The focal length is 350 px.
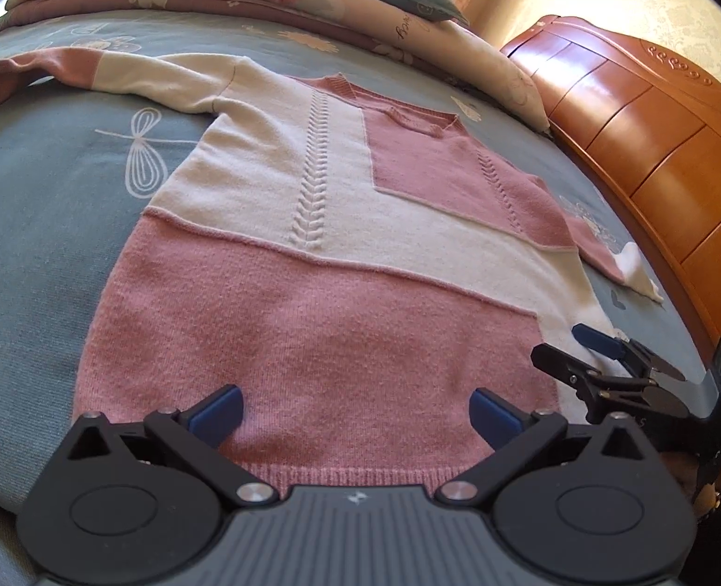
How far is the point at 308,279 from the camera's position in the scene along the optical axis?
0.20 meters

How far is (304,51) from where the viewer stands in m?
0.55

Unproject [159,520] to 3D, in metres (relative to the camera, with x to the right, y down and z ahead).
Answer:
(-0.035, 0.039, 0.043)

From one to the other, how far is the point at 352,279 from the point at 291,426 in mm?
98

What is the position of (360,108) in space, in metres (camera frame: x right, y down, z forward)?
(0.001, -0.240, 0.407)

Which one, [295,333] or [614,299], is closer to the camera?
[295,333]

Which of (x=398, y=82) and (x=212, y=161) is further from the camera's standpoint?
(x=398, y=82)

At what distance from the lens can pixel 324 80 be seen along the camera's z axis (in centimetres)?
42.0

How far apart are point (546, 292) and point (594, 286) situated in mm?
147

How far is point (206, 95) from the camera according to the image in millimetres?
279

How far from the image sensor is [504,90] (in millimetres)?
882

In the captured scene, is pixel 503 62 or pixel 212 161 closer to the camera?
pixel 212 161

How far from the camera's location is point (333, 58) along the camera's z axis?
1.908 ft

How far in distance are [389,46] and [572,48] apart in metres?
0.93

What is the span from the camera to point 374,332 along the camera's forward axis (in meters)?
0.19

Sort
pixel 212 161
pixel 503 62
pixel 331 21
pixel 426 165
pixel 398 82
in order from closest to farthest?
pixel 212 161, pixel 426 165, pixel 398 82, pixel 331 21, pixel 503 62

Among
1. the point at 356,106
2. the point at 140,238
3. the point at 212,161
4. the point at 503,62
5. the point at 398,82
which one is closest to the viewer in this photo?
the point at 140,238

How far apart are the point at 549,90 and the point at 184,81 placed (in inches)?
54.41

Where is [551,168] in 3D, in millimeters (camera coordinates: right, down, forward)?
(449, -297, 691)

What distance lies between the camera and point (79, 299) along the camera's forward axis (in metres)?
0.14

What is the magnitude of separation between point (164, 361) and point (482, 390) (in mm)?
140

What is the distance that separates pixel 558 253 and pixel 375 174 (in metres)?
0.23

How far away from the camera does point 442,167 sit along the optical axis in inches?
14.83
